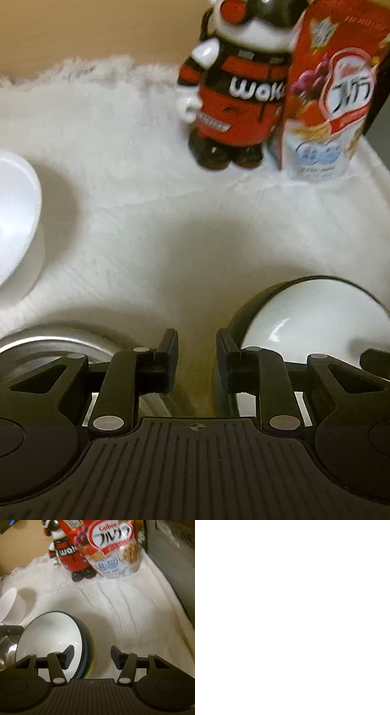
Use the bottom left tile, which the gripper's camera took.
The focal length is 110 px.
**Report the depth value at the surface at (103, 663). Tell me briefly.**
0.202 metres, roughly.

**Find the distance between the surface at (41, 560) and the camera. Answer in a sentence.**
The depth is 0.366 metres.

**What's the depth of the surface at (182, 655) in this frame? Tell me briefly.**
Estimated at 0.156 metres.

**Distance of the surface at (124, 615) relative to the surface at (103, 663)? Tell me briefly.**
0.114 metres or so.

